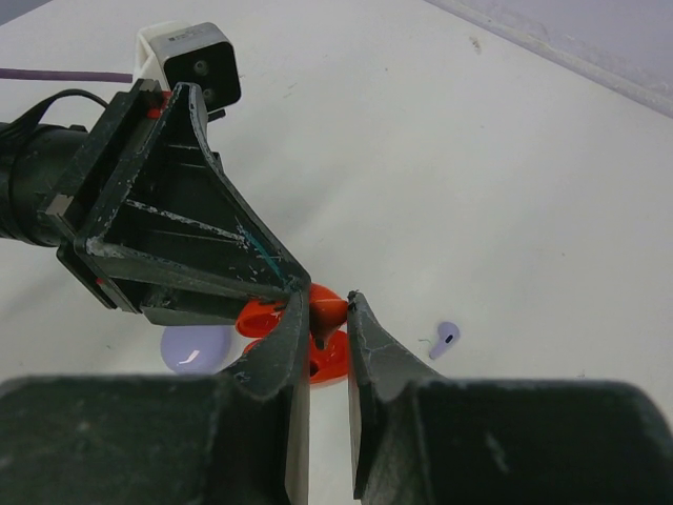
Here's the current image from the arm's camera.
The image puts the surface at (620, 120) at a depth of 45 cm.
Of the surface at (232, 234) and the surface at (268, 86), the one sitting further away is the surface at (268, 86).
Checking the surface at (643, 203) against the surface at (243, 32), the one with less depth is the surface at (643, 203).
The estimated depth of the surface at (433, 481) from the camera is 4 cm.
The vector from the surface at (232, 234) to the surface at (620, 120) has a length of 48 cm.
